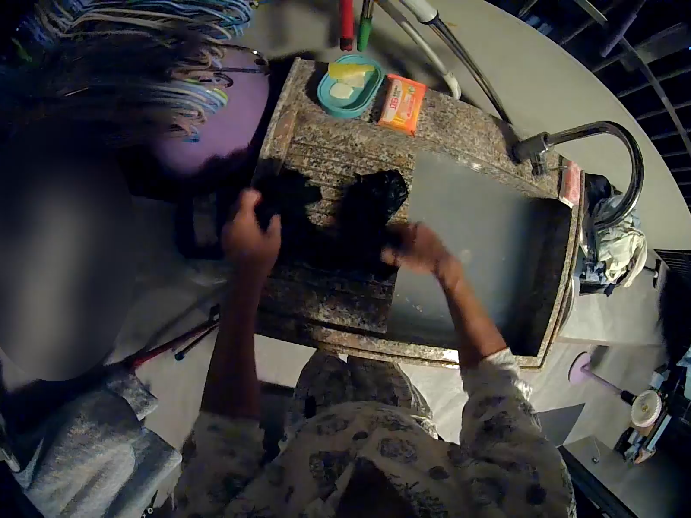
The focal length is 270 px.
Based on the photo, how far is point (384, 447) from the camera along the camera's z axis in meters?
0.255

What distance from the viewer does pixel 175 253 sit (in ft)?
1.890

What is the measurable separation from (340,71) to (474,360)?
1.968ft

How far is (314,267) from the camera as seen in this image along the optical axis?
21.80 inches

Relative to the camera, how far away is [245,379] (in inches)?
12.83

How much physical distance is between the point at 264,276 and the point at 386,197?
0.345 m

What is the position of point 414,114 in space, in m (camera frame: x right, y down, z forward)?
(0.135, -0.289, 0.463)

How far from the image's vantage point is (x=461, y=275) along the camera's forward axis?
38.1 cm

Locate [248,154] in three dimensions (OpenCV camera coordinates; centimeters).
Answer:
(-21.7, -23.4, 53.7)

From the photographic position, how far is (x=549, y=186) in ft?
1.690

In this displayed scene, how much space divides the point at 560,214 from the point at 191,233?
3.443 feet

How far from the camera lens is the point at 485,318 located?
35.9cm

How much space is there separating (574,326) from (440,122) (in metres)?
1.314

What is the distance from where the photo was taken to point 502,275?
67.8 cm

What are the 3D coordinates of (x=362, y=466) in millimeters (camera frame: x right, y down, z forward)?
(17, 227, 227)

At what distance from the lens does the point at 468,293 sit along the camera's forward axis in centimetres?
37.0

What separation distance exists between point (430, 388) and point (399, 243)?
144.5 centimetres

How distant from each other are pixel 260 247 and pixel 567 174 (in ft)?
2.450
